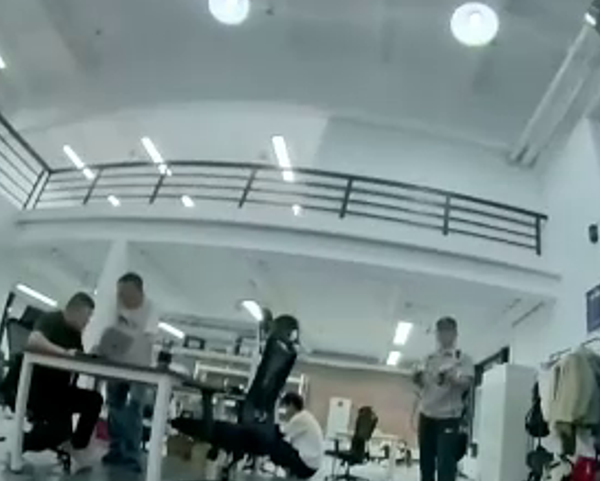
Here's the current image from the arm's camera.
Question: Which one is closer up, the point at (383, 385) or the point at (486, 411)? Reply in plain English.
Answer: The closer one is the point at (486, 411).

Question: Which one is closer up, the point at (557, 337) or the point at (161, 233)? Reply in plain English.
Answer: The closer one is the point at (557, 337).

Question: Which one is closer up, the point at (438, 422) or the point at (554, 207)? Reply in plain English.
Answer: The closer one is the point at (438, 422).

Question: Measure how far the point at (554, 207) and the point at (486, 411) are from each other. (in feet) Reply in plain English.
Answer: Just about 10.0 ft.

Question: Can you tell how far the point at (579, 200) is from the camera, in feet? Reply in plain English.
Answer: Somewhere near 10.1 ft.

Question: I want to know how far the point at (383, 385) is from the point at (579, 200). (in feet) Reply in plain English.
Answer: About 20.5 ft.

